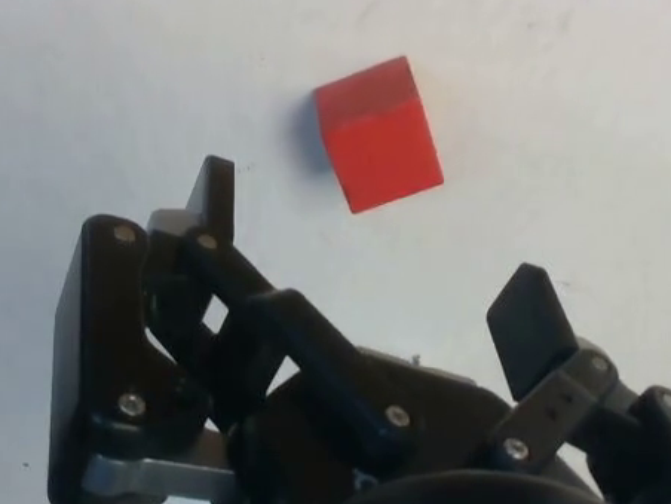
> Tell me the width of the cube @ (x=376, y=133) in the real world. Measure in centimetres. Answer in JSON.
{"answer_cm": 4.9}
